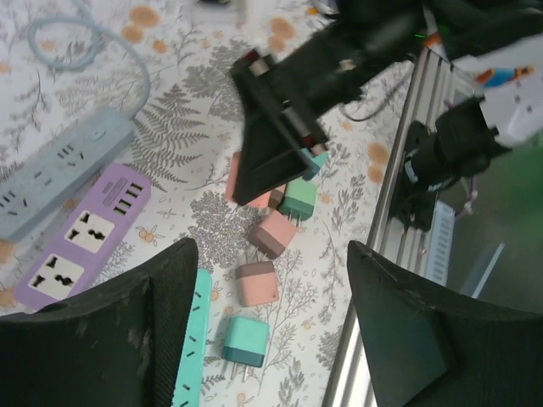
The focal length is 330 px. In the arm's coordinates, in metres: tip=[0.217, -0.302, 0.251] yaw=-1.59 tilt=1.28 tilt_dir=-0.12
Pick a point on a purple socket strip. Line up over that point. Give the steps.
Purple socket strip: pixel (70, 263)
Spot straight below the gripper: (206, 299)
Gap right in the picture ≈ -0.130 m
Gap up in the picture ≈ 0.028 m
Picture right, in the arm's axes = (cos(yaw), sin(yaw)) = (cos(-1.59), sin(-1.59)) = (-0.019, -1.000)
Picture up, in the arm's axes = (-sin(yaw), cos(yaw)) = (1.000, -0.019)
Move = gap right × picture right + gap up × picture up = -0.130 × (-0.019, -1.000) + 0.028 × (1.000, -0.019) = (0.030, 0.129) m
Target = tip + move = (0.217, -0.302) + (0.030, 0.129) = (0.247, -0.173) m
Length of the move = √(0.030² + 0.129²) = 0.132 m
Lined up before the move (within 0.02 m)? 0.132 ≥ 0.02, so no
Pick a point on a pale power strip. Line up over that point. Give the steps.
Pale power strip: pixel (53, 174)
Spot straight below the gripper: (206, 299)
Gap right in the picture ≈ -0.164 m
Gap up in the picture ≈ 0.116 m
Picture right, in the arm's axes = (cos(yaw), sin(yaw)) = (cos(-1.59), sin(-1.59)) = (-0.019, -1.000)
Picture up, in the arm's axes = (-sin(yaw), cos(yaw)) = (1.000, -0.019)
Move = gap right × picture right + gap up × picture up = -0.164 × (-0.019, -1.000) + 0.116 × (1.000, -0.019) = (0.119, 0.162) m
Target = tip + move = (0.217, -0.302) + (0.119, 0.162) = (0.336, -0.140) m
Length of the move = √(0.119² + 0.162²) = 0.201 m
Lined up before the move (within 0.02 m)? 0.201 ≥ 0.02, so no
